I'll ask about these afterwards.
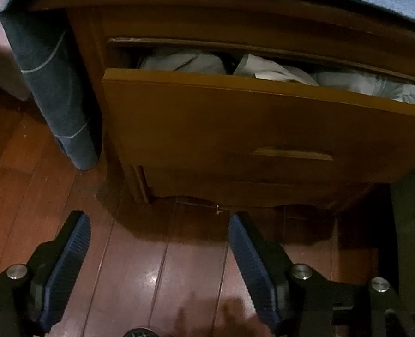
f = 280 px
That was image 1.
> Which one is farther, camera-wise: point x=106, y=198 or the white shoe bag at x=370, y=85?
Point x=106, y=198
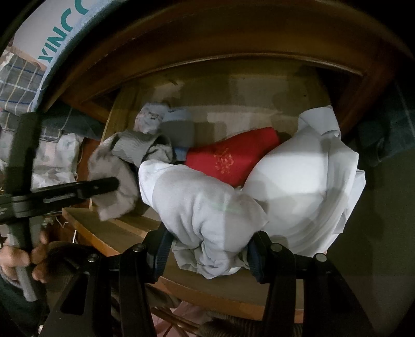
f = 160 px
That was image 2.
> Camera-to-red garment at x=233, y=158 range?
19.3 cm
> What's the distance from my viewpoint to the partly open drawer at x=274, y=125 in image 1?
26.1 cm
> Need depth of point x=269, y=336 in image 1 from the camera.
48.3 cm
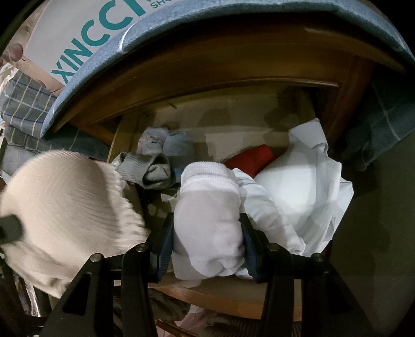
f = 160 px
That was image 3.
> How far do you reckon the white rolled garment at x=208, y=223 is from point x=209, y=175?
3.4 cm
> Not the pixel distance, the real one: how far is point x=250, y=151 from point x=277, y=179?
7.2 cm
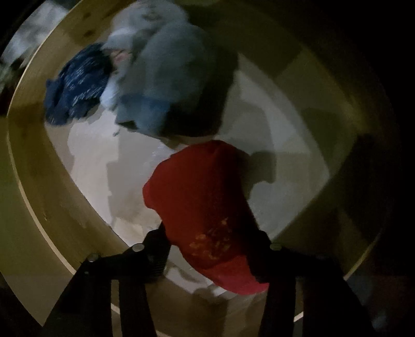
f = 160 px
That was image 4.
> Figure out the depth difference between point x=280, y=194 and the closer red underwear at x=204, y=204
4.7 cm
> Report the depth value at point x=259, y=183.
13.4 cm
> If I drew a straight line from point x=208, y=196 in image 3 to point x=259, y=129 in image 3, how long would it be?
20.5 cm
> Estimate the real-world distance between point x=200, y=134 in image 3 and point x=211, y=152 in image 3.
4.7 cm
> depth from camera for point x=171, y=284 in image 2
10.9 cm
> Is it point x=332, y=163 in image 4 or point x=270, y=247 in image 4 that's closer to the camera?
Point x=270, y=247 in image 4
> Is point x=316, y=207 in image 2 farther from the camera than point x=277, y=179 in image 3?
No
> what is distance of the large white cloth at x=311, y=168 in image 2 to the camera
12.2 cm
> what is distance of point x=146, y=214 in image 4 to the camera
14.1 cm
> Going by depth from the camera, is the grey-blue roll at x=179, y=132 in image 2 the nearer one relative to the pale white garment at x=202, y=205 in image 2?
No
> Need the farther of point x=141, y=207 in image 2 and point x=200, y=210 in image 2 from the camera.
Point x=141, y=207 in image 2
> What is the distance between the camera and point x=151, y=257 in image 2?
7.3 cm
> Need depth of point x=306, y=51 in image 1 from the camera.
22.7 cm
